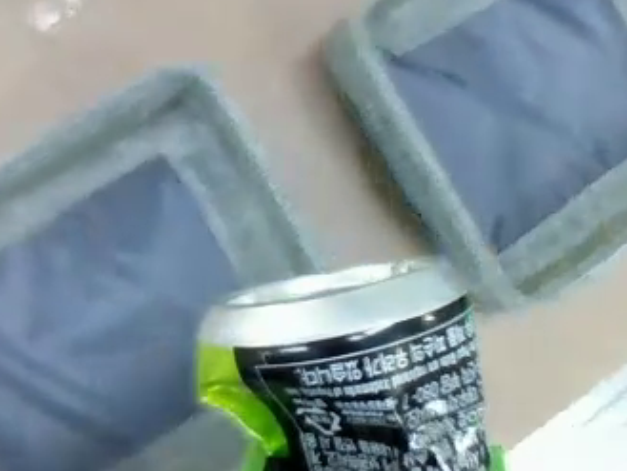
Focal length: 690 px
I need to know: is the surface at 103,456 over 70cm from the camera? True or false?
False
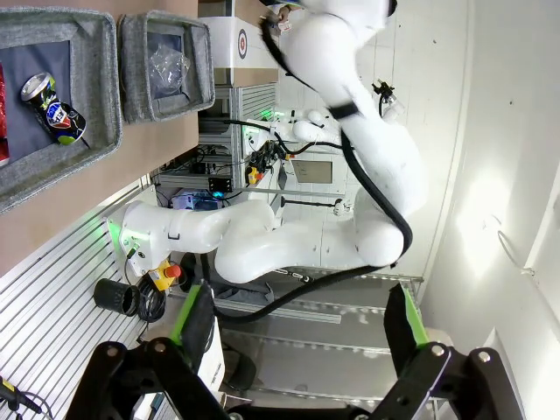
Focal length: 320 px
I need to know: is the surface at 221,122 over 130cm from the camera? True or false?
True
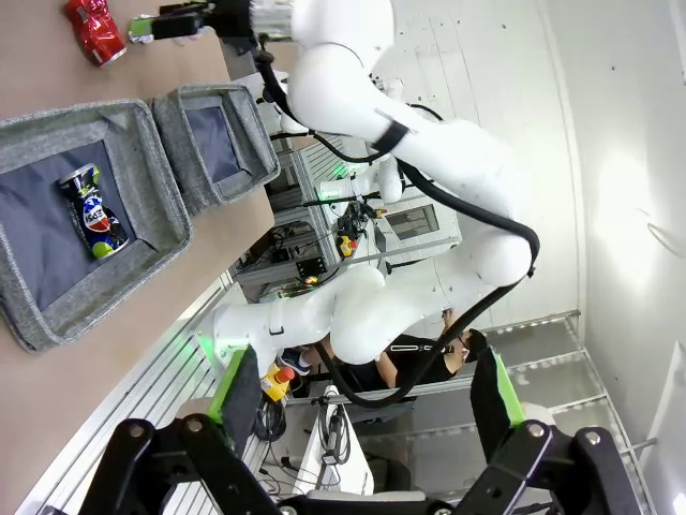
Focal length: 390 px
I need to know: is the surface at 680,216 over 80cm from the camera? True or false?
True
